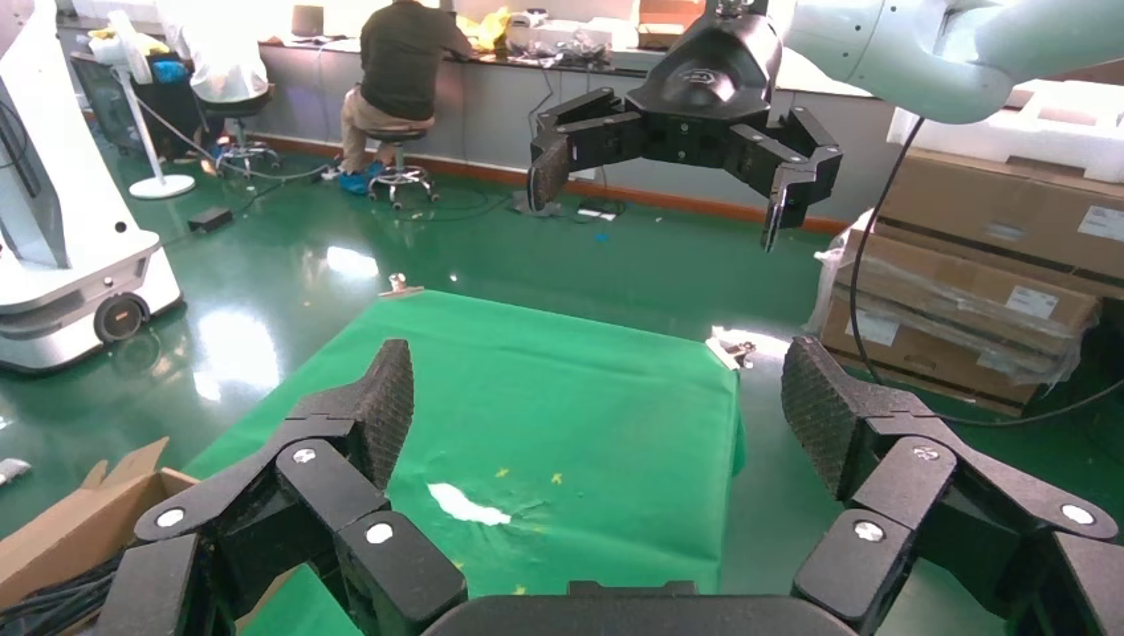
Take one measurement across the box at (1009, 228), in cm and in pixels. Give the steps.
Real span ≈ 29.3 cm
Opposite edges: (998, 268), (1027, 165)
Apparent span = √((1027 - 998)² + (268 - 165)²) = 107 px
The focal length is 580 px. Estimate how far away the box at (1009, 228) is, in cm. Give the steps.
Distance from the camera = focal length × real span / apparent span = 580 × 29.3 / 107 = 158.8 cm
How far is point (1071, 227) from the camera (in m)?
1.552
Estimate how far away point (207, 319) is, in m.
2.197
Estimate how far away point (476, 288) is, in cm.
247.6
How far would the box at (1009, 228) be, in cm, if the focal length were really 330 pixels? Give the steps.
Distance from the camera = focal length × real span / apparent span = 330 × 29.3 / 107 = 90.4 cm
